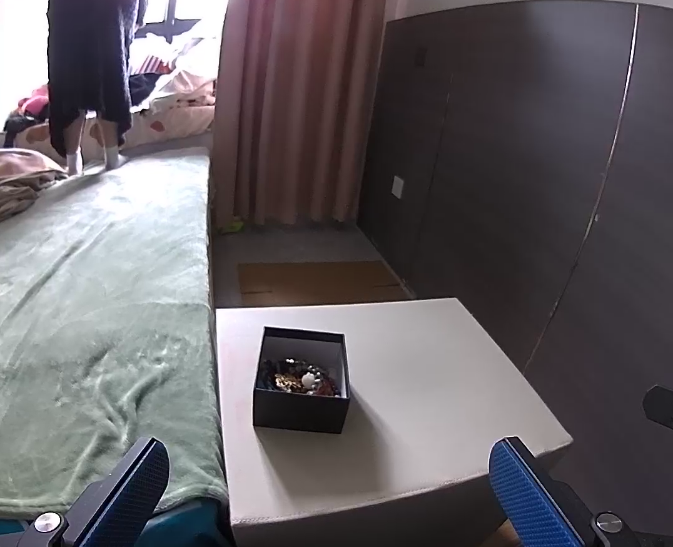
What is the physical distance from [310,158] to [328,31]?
25.93 inches

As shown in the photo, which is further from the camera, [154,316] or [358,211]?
[358,211]

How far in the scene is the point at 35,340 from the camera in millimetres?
452

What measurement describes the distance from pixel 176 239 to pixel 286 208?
1157mm

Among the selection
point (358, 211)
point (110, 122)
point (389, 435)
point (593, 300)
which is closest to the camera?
point (389, 435)

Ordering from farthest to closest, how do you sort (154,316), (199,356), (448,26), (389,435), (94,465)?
(448,26)
(154,316)
(199,356)
(389,435)
(94,465)

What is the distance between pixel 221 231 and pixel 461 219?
1.166 m

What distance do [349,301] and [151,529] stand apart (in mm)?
1251

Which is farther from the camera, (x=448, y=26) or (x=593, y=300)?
(x=448, y=26)

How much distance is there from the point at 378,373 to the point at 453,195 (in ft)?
3.144

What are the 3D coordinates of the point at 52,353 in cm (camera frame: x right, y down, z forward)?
(-40.8, 10.1, 43.5)

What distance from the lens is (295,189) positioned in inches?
74.89

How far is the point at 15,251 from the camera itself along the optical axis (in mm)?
702

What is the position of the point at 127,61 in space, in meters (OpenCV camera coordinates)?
(-0.776, -0.843, 1.154)

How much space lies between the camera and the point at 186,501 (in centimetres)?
29.9

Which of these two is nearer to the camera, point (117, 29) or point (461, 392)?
point (461, 392)

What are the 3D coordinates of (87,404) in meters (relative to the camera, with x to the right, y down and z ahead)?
(-0.303, 0.149, 0.376)

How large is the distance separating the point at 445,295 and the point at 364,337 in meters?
0.854

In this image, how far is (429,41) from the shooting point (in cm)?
135.3

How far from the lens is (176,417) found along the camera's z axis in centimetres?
39.1

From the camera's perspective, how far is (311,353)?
1.603 feet

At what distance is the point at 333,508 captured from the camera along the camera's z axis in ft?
1.041

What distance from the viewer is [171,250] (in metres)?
0.763
